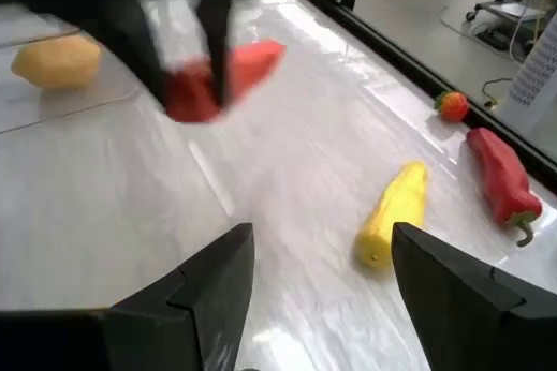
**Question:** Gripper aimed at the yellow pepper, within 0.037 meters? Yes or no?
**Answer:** no

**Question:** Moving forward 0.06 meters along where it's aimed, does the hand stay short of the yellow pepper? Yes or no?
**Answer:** yes

